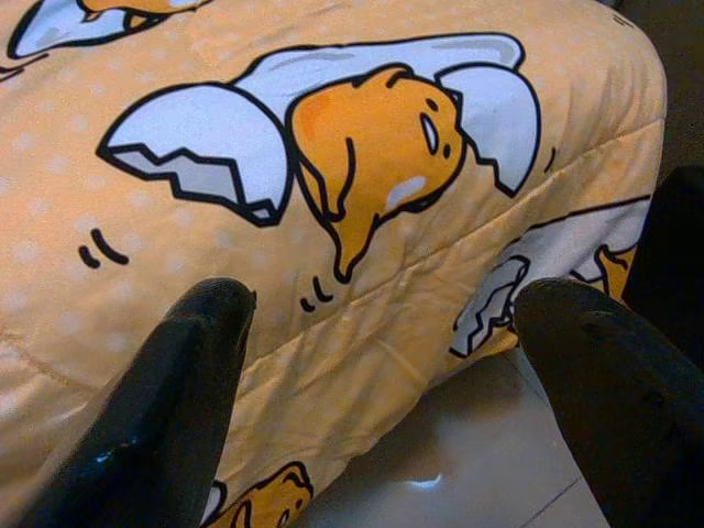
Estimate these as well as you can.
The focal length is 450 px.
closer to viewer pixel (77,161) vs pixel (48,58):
Pixel (77,161)
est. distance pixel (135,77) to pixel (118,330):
0.167 meters
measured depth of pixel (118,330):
0.242 meters
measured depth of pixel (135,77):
0.292 meters
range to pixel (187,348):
0.070 meters
